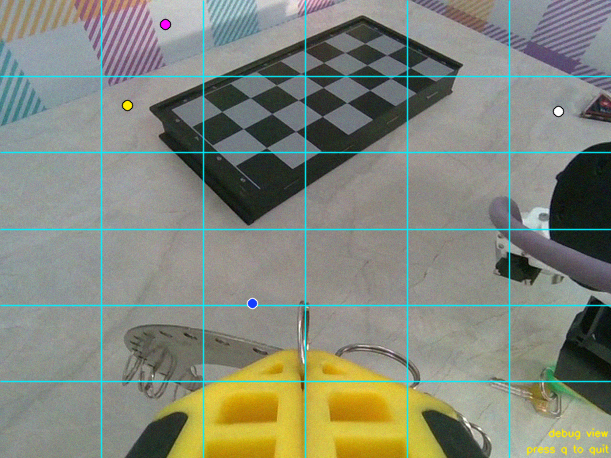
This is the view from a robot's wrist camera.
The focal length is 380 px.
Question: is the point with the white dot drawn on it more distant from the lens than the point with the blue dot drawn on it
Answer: Yes

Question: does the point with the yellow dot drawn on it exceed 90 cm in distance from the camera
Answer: No

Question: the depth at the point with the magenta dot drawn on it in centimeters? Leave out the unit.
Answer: 52.7

